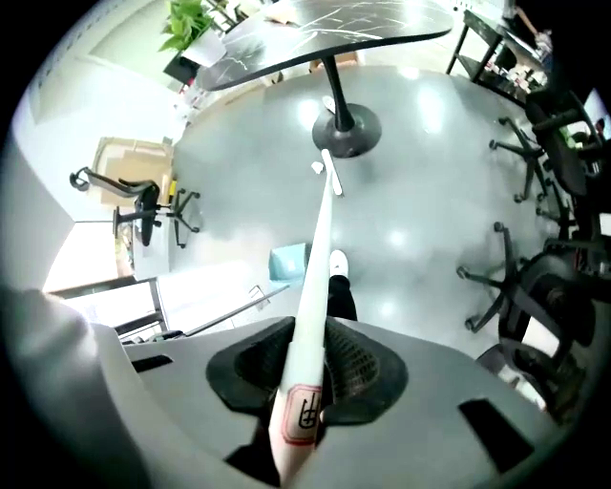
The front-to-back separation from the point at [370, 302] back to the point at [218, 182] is 371 mm.
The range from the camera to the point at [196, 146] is 1329 mm.
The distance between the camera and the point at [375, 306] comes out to 788 mm.
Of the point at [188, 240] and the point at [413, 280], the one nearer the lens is the point at [413, 280].
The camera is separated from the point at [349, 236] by 826 mm.
